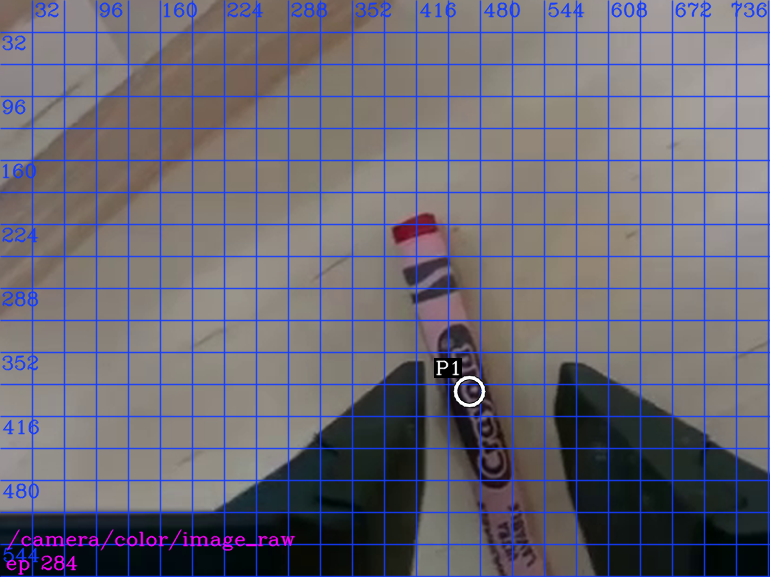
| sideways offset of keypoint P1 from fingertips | Left 0.005 meters |
